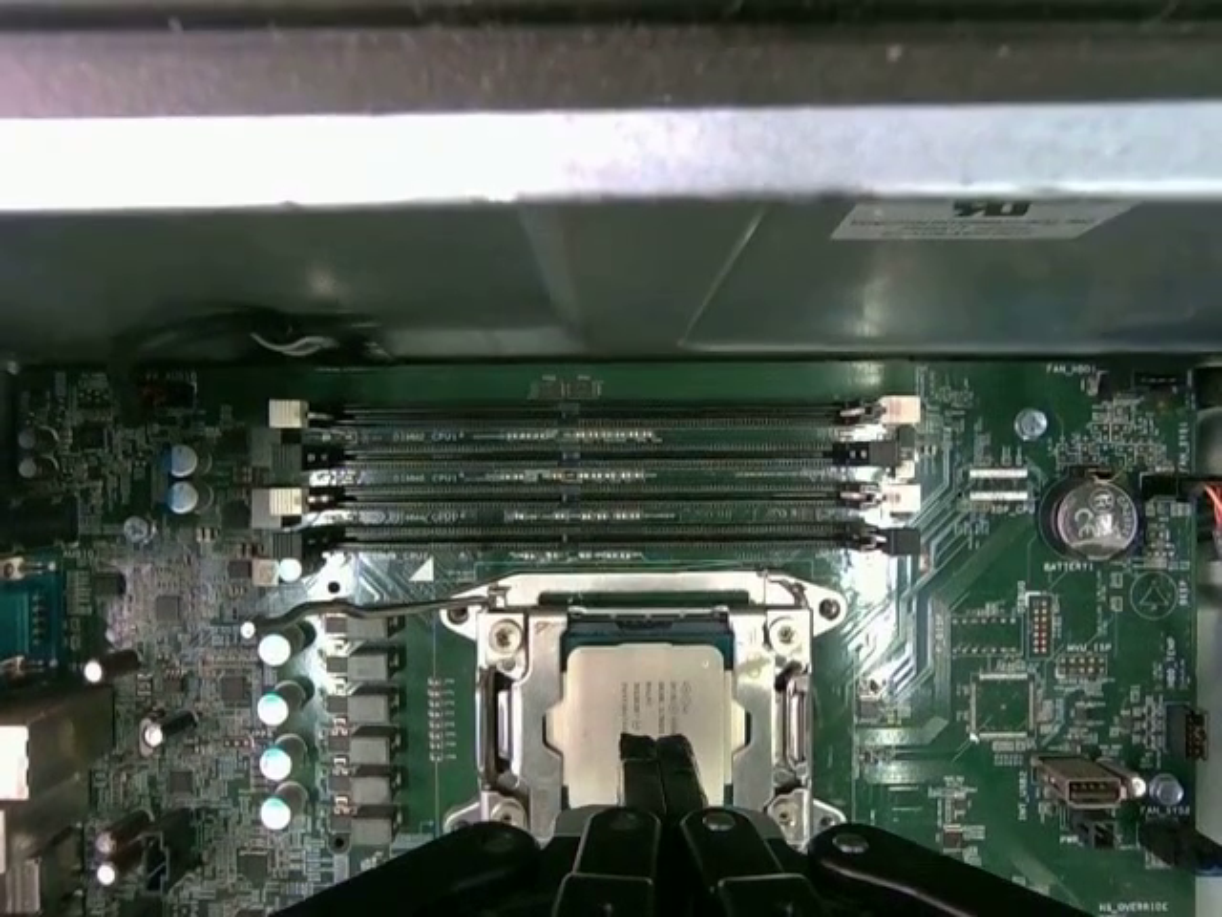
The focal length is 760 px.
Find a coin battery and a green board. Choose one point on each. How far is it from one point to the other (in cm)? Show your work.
Coin battery: at (1095, 514), depth ≈ 18.7 cm
Green board: at (976, 648), depth ≈ 19.3 cm
Difference in the image plane ≈ 4.4 cm
Depth difference = 19.3 - 18.7 = 0.6 cm
Straight-line distance = √(difference in the image plane² + depth difference²) = √(4.4² + 0.6²) = 4.4 cm
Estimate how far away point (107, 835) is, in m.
0.18
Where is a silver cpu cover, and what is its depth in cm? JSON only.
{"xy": [499, 711], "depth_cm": 18.8}
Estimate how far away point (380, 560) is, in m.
0.19
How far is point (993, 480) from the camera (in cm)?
19.2
